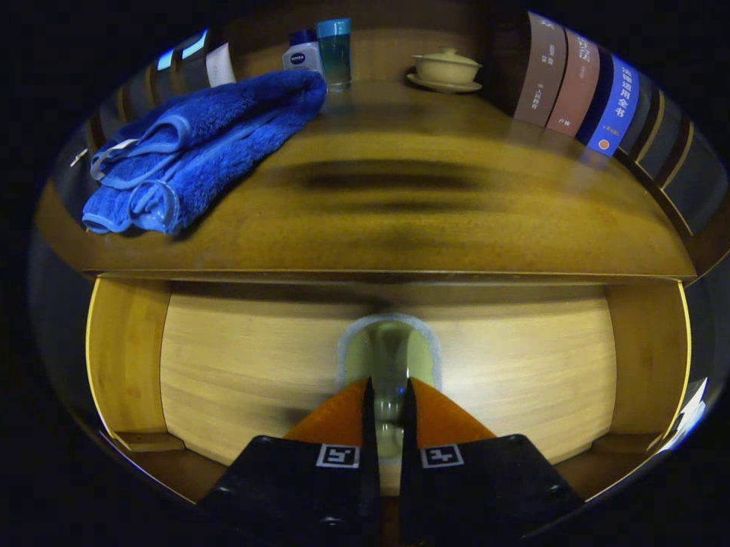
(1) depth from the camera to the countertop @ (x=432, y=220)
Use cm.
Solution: The camera is 9.8 centimeters from the countertop @ (x=432, y=220).
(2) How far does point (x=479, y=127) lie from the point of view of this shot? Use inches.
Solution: About 5.7 inches.
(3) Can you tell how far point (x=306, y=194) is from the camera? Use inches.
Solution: I'd estimate 4.4 inches.
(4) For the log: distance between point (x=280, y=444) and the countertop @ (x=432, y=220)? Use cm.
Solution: Roughly 11.4 centimeters in a straight line.
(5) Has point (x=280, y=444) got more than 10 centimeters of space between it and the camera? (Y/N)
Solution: N
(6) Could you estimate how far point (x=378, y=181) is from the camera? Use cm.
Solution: It's 11.3 centimeters away.
